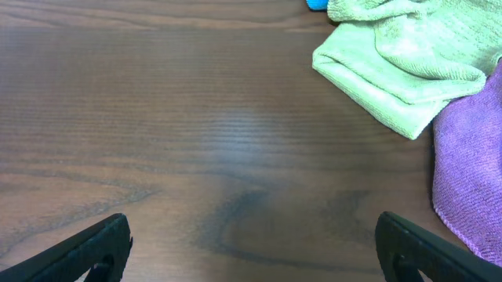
how far to strafe and how far to raise or lower to aim at the violet cloth at (x=467, y=122)
Measure in centimetres. Format: JSON Positive means right and down.
=> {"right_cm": 16.3, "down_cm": -0.5}
For the next grasp on the green cloth at (x=409, y=57), shift left or shift right? Format: JSON
=> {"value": "right"}
